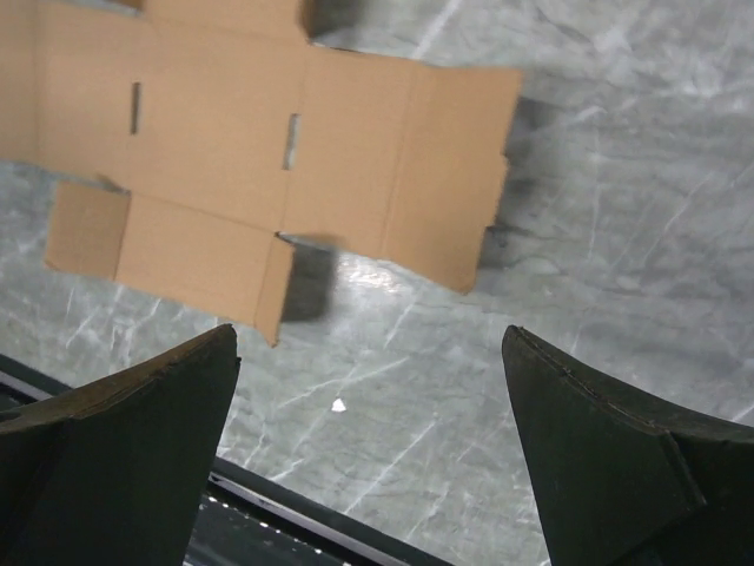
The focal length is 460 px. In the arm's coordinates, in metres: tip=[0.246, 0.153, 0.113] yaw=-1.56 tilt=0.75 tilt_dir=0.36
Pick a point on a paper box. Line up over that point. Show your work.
Paper box: pixel (239, 132)
Where the gripper would land: (437, 281)
Offset right in the picture: about -0.113 m
Offset up in the picture: about 0.080 m
Picture right, in the arm's axes = (cos(yaw), sin(yaw)) = (cos(-1.56), sin(-1.56)) = (0.011, -1.000)
Picture up, in the arm's axes = (-sin(yaw), cos(yaw)) = (1.000, 0.011)
Move = offset right * picture right + offset up * picture up = -0.113 * (0.011, -1.000) + 0.080 * (1.000, 0.011) = (0.079, 0.114) m
New position = tip + move = (0.246, 0.153) + (0.079, 0.114) = (0.325, 0.267) m
Distance to move = sqrt(0.079^2 + 0.114^2) = 0.139 m
Already lined up (within 0.02 m)? 0.139 >= 0.02, so no
